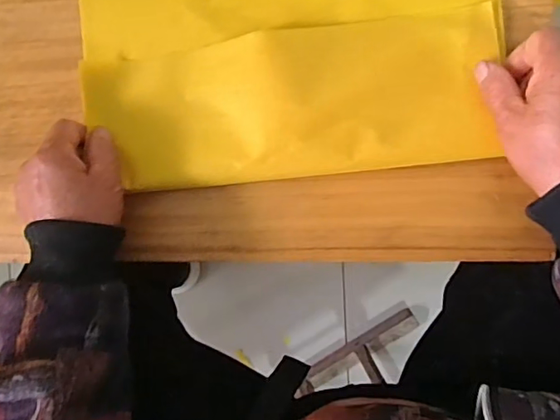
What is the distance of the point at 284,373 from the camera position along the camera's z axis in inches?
20.52

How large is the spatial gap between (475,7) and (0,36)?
14.82 inches

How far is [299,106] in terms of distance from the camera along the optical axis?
36.8 cm

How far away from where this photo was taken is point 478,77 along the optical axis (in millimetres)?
362

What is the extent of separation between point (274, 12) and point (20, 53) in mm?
215

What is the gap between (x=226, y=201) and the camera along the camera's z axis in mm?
401

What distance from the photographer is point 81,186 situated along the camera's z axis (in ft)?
1.154

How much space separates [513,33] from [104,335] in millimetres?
361

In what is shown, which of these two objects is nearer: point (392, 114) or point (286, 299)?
point (392, 114)

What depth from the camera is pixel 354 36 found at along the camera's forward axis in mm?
369

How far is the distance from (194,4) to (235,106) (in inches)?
3.54

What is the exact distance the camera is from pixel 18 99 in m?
0.423

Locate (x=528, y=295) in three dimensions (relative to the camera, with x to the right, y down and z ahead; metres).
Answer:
(0.193, 0.067, 0.405)

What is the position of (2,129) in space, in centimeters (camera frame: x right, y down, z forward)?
(-23.2, -6.7, 42.1)

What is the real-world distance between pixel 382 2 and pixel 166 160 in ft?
0.652

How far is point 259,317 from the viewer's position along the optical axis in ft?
2.797

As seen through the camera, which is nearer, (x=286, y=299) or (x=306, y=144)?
(x=306, y=144)

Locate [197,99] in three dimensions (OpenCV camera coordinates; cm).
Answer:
(-6.4, -8.5, 39.0)

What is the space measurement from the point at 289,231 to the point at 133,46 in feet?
0.623

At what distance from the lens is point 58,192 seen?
34.5 centimetres
